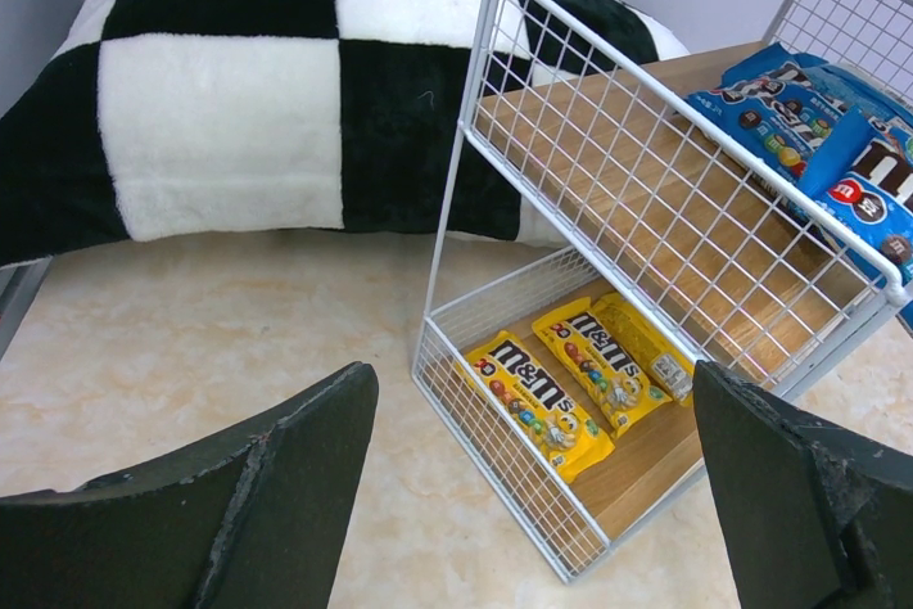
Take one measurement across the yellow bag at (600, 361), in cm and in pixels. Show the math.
True span ≈ 12.2 cm
Endpoints: (559, 309), (643, 417)
Span in the image = √((643 - 559)² + (417 - 309)²) = 137 px
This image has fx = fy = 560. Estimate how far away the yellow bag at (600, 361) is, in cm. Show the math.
Distance = focal length · true span / span in the image = 560 · 12.2 / 137 = 49.9 cm
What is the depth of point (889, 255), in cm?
20.4
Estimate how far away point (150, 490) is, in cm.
6.7
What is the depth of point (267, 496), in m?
0.089
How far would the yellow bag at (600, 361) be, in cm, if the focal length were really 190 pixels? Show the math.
Distance = focal length · true span / span in the image = 190 · 12.2 / 137 = 16.9 cm
